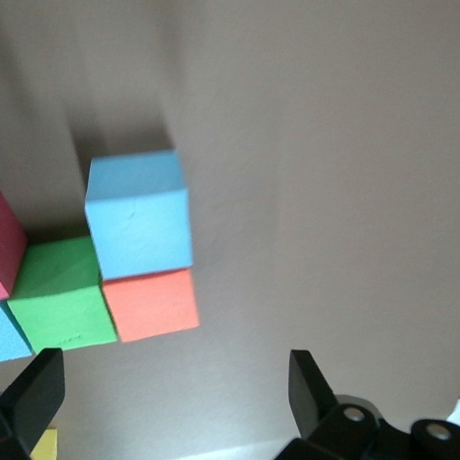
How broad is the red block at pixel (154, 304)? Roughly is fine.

6 cm.

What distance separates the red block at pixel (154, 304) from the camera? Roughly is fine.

27 cm.

